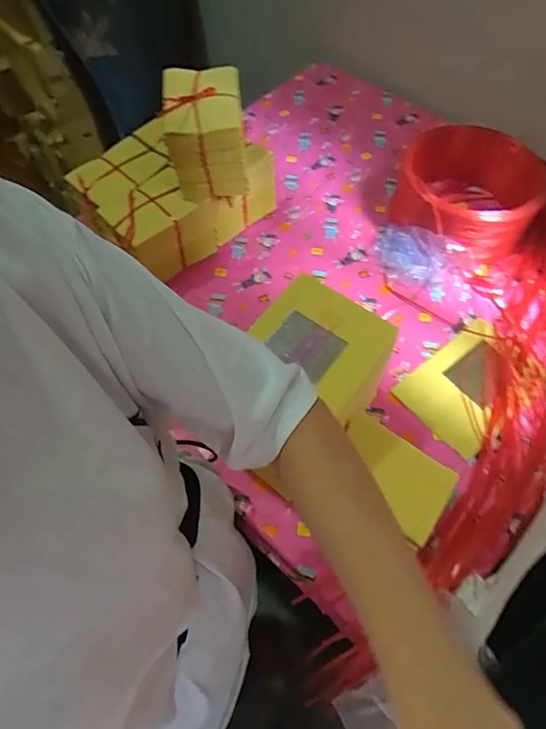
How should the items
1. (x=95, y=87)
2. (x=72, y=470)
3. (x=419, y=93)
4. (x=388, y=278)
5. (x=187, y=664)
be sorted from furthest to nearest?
(x=95, y=87) → (x=419, y=93) → (x=388, y=278) → (x=187, y=664) → (x=72, y=470)

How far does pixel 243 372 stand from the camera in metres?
0.301

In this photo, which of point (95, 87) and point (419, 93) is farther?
point (95, 87)

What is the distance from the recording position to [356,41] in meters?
0.998

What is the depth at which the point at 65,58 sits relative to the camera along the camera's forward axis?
55.23 inches

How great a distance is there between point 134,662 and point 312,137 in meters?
1.121

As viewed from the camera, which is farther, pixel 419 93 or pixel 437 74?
pixel 419 93

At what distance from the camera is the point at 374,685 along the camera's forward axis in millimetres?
499

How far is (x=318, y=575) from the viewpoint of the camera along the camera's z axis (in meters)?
0.617

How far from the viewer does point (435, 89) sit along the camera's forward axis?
41.83 inches

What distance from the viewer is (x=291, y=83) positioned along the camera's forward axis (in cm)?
119.9

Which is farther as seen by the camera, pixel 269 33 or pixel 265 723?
pixel 269 33

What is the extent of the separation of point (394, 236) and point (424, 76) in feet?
1.510

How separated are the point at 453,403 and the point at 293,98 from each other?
0.918m

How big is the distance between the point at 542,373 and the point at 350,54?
2.758 ft

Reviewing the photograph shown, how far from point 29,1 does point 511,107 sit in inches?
50.97

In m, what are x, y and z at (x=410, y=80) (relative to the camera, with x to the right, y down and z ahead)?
(0.330, -0.680, 1.098)

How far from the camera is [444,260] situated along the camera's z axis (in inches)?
32.83

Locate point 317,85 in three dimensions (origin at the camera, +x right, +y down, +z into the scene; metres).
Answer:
(0.114, -0.710, 1.168)

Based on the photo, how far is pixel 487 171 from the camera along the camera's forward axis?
3.423ft

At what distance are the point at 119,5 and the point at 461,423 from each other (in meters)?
1.399

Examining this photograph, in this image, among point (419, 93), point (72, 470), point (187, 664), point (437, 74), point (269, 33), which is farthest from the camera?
point (269, 33)

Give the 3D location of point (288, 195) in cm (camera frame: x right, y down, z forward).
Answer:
(3.4, -37.9, 102.7)
